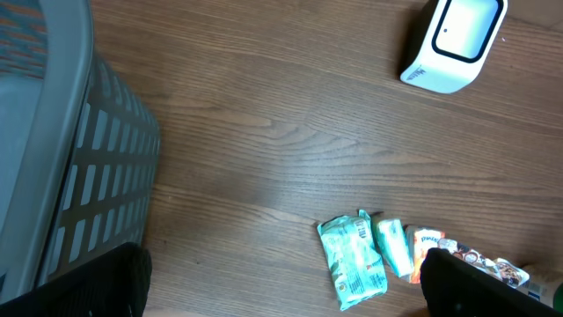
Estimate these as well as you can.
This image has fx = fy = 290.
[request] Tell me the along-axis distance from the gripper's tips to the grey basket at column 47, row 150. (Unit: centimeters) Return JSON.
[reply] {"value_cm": 3.9}
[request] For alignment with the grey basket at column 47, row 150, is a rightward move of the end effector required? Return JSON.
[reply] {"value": false}
